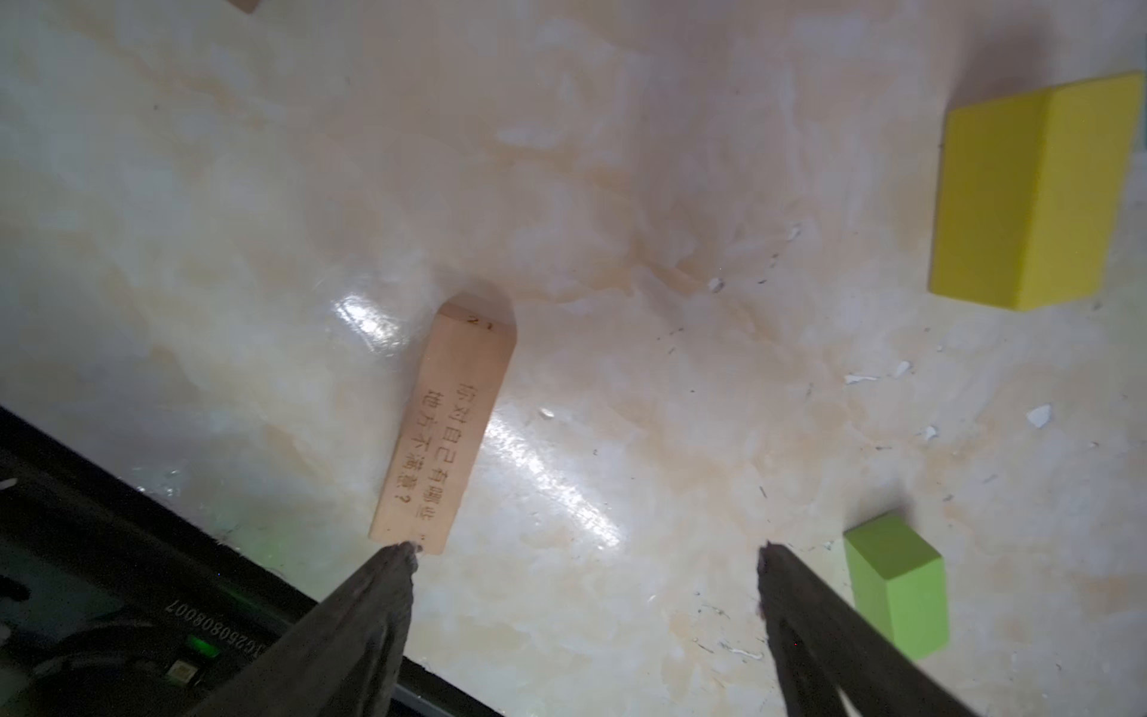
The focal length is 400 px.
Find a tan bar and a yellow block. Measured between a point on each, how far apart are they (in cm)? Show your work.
Tan bar: pixel (447, 429), depth ≈ 12.3 cm
Yellow block: pixel (1030, 198), depth ≈ 11.3 cm
Offset in the image plane ≈ 17.9 cm
Depth offset = 12.3 - 11.3 = 1.0 cm
Straight-line distance = sqrt(offset in the image plane^2 + depth offset^2) = sqrt(17.9^2 + 1.0^2) = 17.9 cm
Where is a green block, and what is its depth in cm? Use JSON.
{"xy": [901, 588], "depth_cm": 15.4}
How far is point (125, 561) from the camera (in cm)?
13.5
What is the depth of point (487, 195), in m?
0.120
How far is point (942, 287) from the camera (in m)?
0.143
